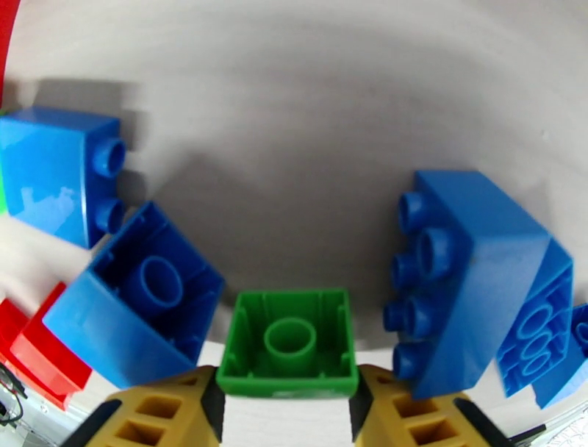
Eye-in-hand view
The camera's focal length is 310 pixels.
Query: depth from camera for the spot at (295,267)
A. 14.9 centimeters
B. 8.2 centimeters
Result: B
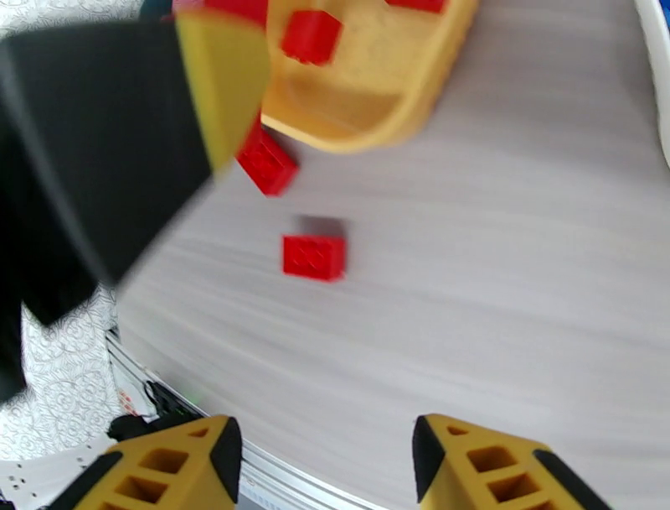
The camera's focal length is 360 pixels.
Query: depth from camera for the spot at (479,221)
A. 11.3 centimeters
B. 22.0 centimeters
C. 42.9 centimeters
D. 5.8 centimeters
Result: B
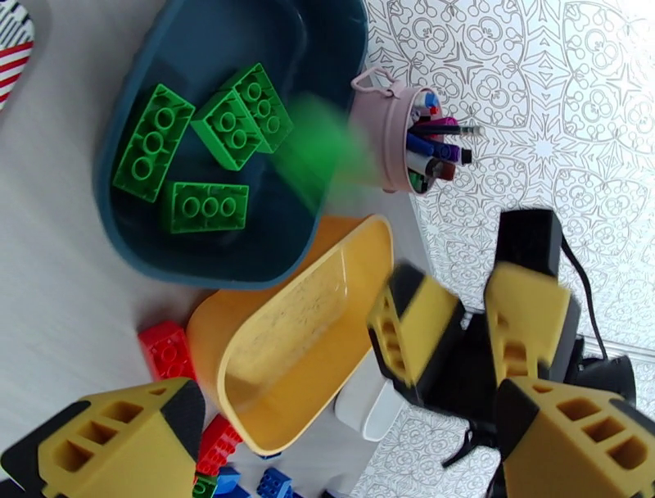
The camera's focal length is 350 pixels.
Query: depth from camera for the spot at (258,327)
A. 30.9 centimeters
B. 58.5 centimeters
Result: A
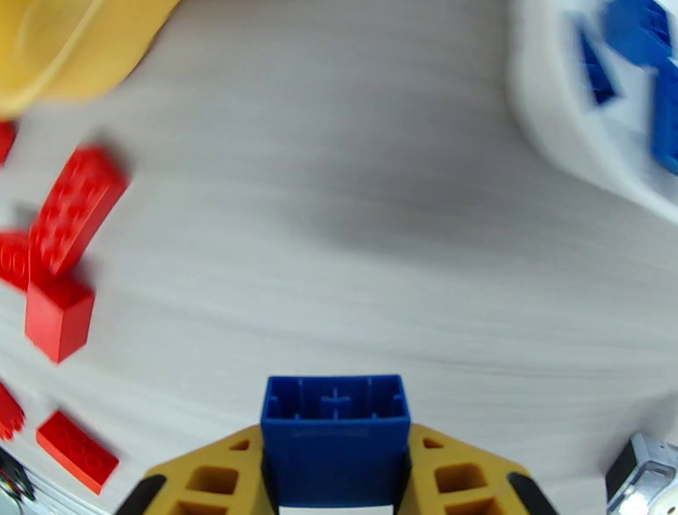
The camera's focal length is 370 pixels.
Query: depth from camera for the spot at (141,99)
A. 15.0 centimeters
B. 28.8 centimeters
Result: A
